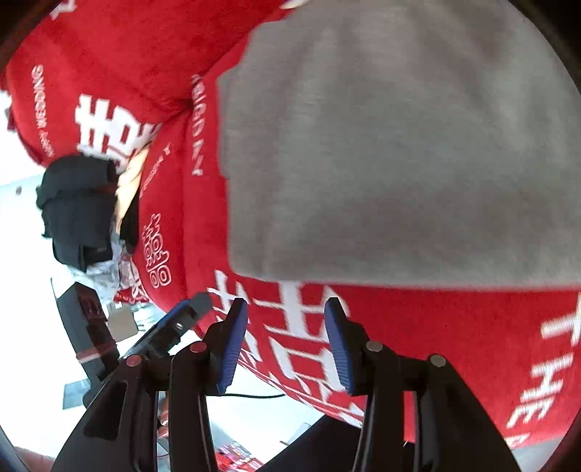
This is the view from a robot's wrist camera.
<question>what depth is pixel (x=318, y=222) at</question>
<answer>14.1 centimetres</answer>
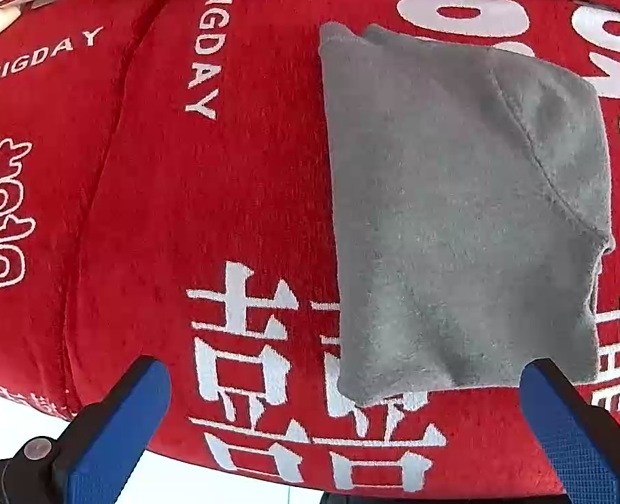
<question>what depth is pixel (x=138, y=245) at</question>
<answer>35.5 centimetres</answer>
